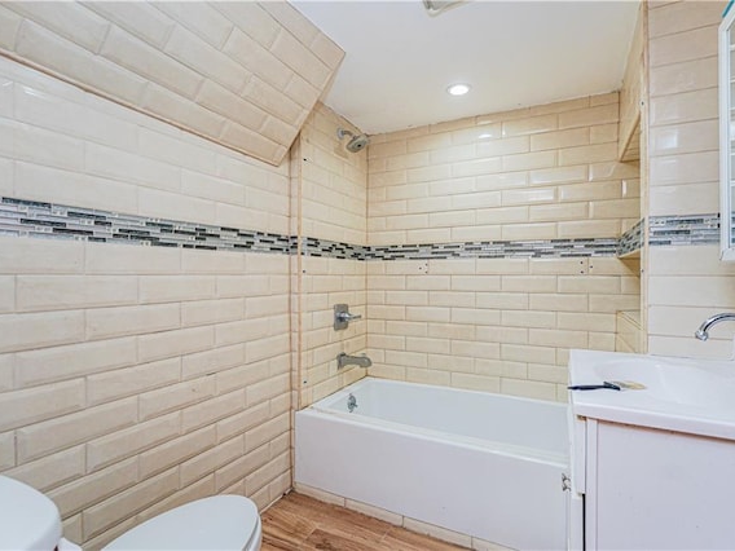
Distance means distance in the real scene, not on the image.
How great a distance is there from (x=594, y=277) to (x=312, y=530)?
205 centimetres

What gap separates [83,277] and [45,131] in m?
0.46

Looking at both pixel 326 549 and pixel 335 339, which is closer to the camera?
pixel 326 549

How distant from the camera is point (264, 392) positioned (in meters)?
1.95

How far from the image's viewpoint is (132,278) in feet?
4.47

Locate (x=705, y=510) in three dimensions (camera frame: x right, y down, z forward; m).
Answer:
(0.75, 0.52, 0.76)

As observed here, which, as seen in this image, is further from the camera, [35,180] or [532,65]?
[532,65]

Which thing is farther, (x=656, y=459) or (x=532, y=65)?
(x=532, y=65)

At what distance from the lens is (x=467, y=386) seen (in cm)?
241

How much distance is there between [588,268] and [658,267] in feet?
2.40

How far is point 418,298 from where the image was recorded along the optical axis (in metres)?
2.59

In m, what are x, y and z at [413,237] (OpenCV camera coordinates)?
(0.34, -0.28, 2.60)

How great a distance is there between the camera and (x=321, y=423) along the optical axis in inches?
79.8

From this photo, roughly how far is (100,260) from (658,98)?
2.16 meters

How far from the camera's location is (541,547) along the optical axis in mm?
1487

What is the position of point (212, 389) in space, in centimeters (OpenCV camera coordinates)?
(-69, 52, 167)

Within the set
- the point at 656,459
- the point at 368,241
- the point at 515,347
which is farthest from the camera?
the point at 368,241

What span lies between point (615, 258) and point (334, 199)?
175cm

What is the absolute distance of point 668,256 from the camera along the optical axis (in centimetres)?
136

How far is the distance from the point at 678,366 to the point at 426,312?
1521 millimetres

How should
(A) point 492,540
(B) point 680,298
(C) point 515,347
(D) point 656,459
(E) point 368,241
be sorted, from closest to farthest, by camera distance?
(D) point 656,459 → (B) point 680,298 → (A) point 492,540 → (C) point 515,347 → (E) point 368,241

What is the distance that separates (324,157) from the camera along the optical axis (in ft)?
7.57

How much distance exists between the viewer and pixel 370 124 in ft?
8.46
